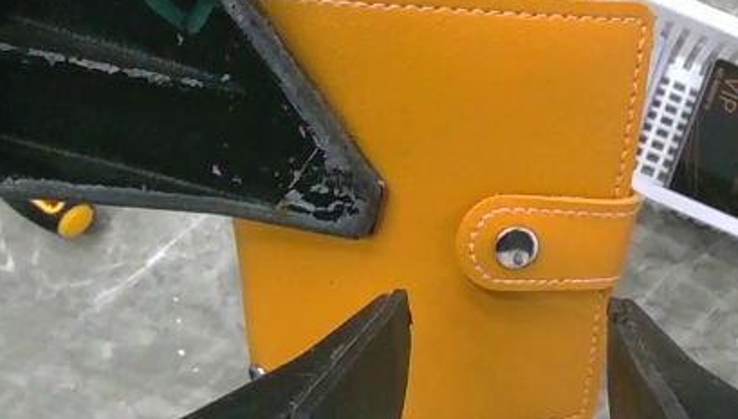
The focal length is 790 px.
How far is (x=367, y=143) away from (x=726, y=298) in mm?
290

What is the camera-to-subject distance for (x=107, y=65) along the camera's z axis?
0.458 ft

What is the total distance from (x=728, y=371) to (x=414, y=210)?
0.906 ft

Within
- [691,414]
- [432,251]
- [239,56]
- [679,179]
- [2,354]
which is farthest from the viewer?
[2,354]

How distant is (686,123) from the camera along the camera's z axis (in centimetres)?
39.3

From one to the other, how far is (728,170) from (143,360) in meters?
0.303

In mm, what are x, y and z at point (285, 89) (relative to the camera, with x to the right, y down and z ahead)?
(-14, -21, 146)

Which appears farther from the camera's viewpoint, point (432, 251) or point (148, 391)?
point (148, 391)

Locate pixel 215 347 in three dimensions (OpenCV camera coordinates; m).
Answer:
(-0.071, 0.066, 0.398)

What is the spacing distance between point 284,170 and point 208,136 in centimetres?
1.5

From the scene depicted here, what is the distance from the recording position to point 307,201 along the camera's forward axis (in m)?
0.157

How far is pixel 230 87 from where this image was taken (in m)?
0.146

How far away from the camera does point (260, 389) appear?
0.102m

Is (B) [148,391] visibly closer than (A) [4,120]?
No

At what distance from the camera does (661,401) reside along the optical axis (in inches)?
3.41

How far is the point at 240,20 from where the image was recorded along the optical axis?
13.8cm

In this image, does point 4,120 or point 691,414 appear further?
point 4,120

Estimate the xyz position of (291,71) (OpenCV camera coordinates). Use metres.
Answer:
(-0.013, -0.025, 0.145)

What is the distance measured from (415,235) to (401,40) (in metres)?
0.042

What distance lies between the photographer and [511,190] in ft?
0.532

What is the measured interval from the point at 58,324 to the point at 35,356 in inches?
0.69

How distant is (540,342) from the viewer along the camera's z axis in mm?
178

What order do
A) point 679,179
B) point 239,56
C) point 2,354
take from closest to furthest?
1. point 239,56
2. point 679,179
3. point 2,354
